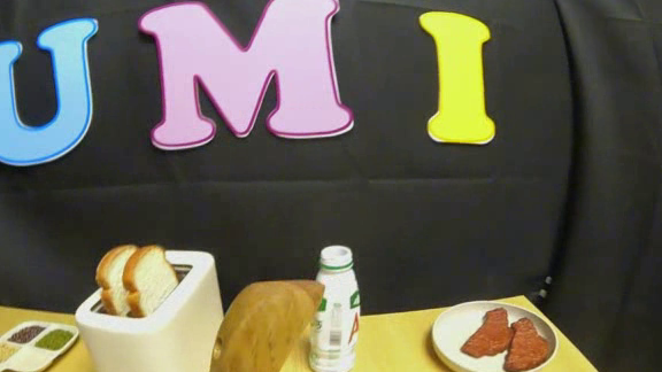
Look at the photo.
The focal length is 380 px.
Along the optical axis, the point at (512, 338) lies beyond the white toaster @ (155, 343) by fifteen centimetres.
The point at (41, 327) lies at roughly forty-six centimetres from the camera.
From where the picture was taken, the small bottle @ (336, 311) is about forty-three centimetres away.
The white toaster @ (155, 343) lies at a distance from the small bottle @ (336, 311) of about twenty-two centimetres.
